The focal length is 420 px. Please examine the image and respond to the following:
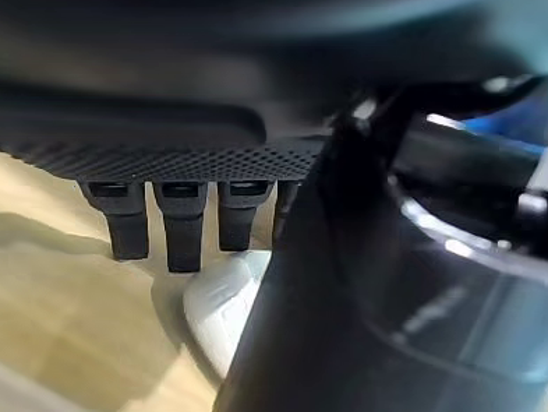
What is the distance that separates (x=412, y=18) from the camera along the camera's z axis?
52mm

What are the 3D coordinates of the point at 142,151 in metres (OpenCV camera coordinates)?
(-0.025, -0.010, 0.077)

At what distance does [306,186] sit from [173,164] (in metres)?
0.03

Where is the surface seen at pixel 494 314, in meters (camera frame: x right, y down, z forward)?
(0.027, 0.014, 0.055)

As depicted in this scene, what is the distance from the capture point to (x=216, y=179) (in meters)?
0.10

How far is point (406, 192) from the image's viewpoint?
6.0 cm

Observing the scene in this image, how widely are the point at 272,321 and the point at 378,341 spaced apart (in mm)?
18

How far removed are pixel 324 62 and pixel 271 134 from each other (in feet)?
0.05

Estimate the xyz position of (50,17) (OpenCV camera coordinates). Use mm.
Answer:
(-25, -21, 46)

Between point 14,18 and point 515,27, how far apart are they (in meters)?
0.06

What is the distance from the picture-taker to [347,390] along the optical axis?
0.06 m

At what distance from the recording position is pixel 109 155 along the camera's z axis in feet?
0.26

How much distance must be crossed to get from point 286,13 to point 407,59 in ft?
0.06

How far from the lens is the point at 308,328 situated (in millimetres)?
64

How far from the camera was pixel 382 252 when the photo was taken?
0.06 m

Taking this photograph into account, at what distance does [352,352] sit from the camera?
6.1 cm

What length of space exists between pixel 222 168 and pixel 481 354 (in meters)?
0.06

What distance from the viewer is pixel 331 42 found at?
52mm
